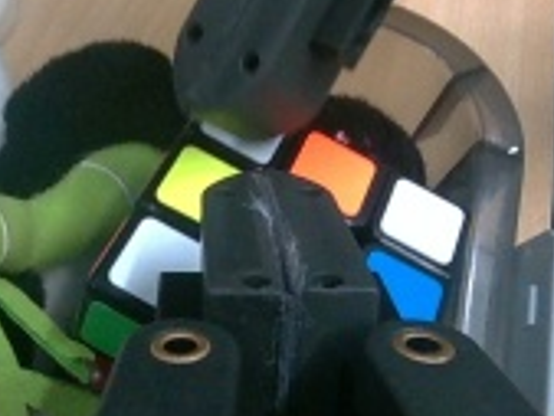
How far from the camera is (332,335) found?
0.251 ft

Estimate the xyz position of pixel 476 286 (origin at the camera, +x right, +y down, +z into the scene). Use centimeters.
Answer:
(4.1, 1.6, 15.3)

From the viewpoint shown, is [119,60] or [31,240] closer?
[31,240]

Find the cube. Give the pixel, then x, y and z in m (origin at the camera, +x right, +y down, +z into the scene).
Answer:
(339,168), at (0.009, -0.006, 0.114)

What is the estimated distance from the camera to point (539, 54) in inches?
14.58

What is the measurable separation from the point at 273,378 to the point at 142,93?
0.360 feet

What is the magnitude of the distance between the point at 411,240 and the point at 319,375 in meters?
0.036

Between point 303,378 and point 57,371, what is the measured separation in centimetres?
5.4

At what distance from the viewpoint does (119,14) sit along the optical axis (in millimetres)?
186

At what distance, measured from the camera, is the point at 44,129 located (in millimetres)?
167

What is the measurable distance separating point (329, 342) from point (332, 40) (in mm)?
52

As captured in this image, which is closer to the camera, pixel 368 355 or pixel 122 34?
pixel 368 355

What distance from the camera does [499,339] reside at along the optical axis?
15.0 centimetres

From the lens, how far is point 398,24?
6.89 inches

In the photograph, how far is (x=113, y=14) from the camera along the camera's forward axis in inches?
7.35

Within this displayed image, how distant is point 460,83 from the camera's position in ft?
0.569

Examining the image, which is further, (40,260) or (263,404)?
(40,260)

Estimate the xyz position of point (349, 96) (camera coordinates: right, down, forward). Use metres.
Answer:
(0.017, -0.027, 0.177)
